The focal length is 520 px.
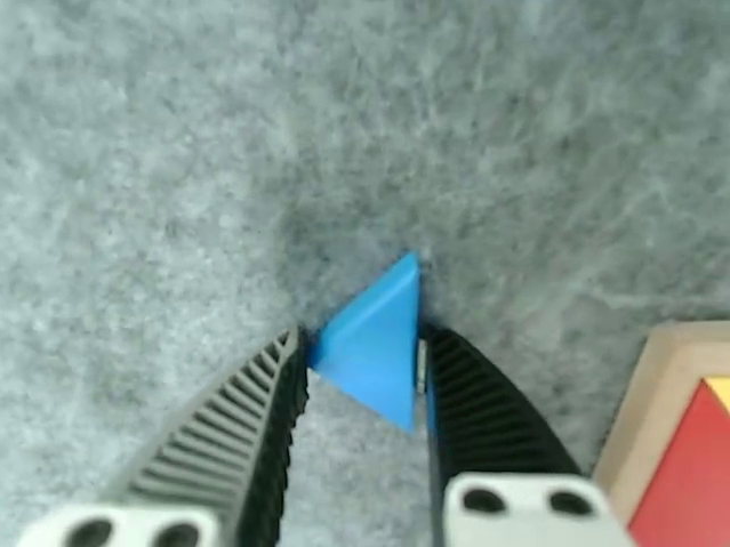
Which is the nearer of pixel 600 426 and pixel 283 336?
pixel 283 336

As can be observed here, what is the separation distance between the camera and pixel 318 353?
112 mm

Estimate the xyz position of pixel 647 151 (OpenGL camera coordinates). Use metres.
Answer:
(0.053, 0.023, -0.098)

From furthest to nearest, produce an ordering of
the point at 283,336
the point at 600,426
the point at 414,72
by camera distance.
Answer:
the point at 600,426 > the point at 283,336 > the point at 414,72

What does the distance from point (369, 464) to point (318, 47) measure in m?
0.10

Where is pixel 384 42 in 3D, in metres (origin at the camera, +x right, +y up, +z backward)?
(0.003, 0.039, -0.087)

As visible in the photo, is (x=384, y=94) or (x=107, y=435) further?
(x=107, y=435)

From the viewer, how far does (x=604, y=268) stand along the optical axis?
0.11 metres

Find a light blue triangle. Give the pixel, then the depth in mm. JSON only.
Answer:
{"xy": [374, 342], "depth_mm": 108}

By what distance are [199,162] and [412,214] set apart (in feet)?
0.14

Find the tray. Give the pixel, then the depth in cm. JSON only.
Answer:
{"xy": [644, 409], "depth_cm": 12.3}

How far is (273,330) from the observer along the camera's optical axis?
0.377 ft

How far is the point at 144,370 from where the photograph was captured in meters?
0.12

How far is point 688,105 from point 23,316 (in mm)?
138

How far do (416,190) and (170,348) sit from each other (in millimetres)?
65

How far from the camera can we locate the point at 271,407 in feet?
0.31

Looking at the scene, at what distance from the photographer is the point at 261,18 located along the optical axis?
3.33 inches

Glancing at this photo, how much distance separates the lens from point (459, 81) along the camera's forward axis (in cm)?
9.1

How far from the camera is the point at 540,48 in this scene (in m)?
0.09
